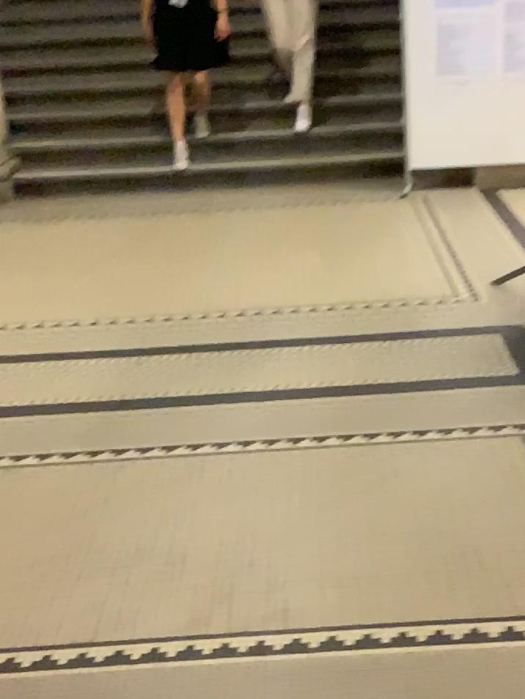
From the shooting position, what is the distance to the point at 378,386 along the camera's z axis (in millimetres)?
4166

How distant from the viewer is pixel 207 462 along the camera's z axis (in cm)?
364

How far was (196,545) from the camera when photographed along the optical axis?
310cm

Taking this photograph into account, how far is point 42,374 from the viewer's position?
4.53 metres

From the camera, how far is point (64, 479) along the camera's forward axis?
3591 millimetres

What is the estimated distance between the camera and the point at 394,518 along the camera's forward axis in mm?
3163
